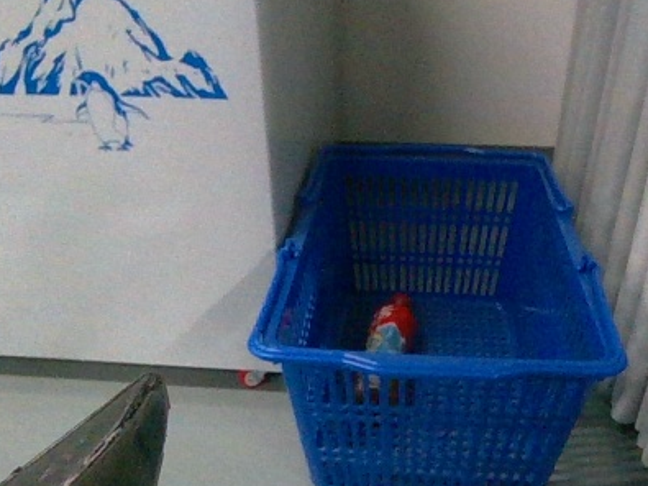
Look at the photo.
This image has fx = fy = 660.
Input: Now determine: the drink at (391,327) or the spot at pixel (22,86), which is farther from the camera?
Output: The farther one is the drink at (391,327).
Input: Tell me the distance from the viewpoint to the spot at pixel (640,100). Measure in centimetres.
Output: About 75 cm.
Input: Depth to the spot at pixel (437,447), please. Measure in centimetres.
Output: Depth: 68 cm.
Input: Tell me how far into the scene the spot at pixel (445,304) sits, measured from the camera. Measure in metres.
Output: 0.99 m.
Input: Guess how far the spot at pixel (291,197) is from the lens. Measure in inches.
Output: That's 32 in.
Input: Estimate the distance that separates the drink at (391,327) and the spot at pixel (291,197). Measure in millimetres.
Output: About 217 mm apart.
